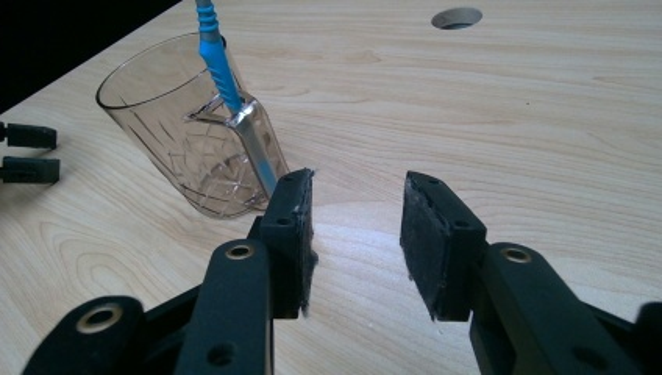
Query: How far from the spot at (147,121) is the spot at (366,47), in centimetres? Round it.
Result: 25 centimetres
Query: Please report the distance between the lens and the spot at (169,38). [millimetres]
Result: 530 millimetres
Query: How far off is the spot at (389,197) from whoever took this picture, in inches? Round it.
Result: 9 inches
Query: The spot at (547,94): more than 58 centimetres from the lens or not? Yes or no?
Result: no
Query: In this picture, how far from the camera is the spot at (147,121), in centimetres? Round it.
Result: 17 centimetres
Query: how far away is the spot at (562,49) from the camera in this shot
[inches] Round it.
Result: 11 inches
